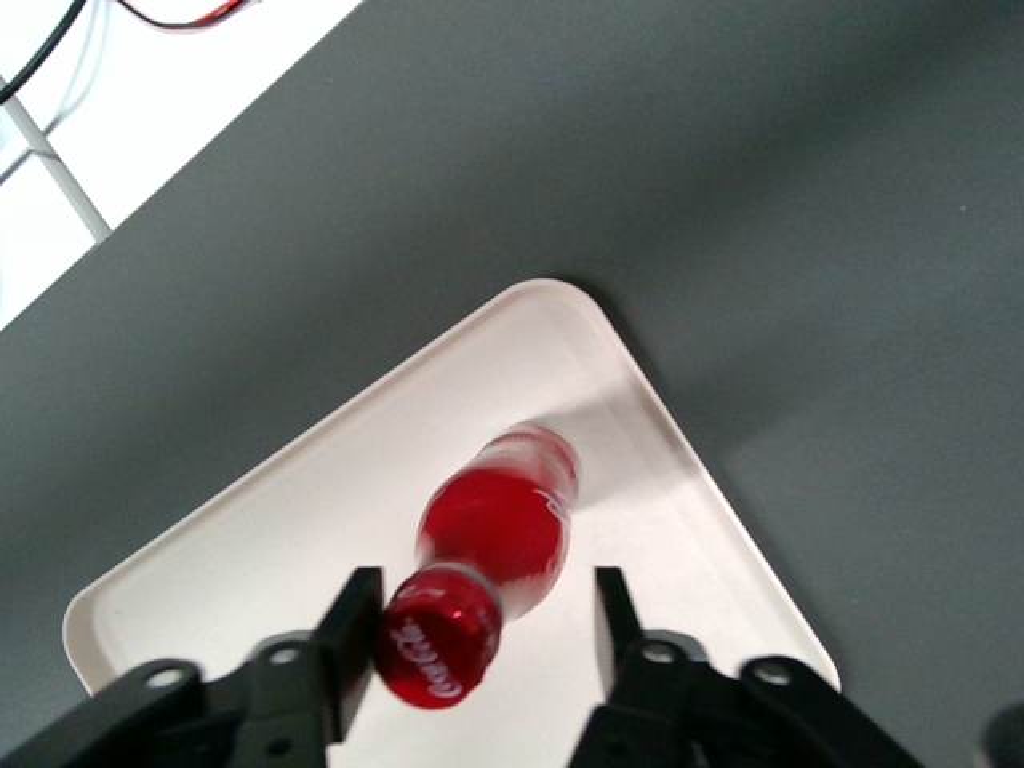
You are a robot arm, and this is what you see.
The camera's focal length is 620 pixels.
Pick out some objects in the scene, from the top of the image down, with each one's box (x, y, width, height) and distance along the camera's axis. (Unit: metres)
white tray: [64, 280, 774, 488]; 0.339 m
red plastic bottle: [374, 424, 205, 285]; 0.169 m

